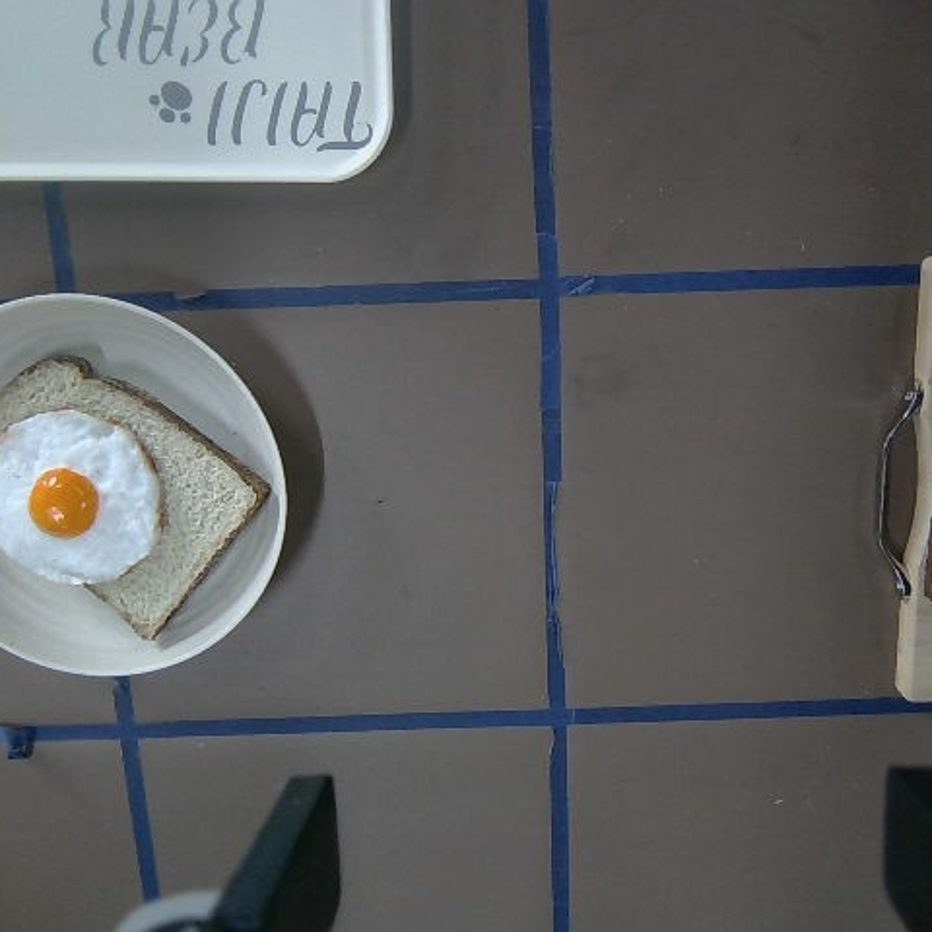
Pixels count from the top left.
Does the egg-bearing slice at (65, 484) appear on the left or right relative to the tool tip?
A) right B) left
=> B) left
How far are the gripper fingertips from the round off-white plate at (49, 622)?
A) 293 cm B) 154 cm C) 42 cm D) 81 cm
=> C) 42 cm
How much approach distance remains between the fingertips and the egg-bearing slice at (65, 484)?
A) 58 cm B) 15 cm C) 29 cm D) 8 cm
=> C) 29 cm
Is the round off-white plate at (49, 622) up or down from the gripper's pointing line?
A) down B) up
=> A) down
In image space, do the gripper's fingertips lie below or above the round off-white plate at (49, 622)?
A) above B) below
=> B) below
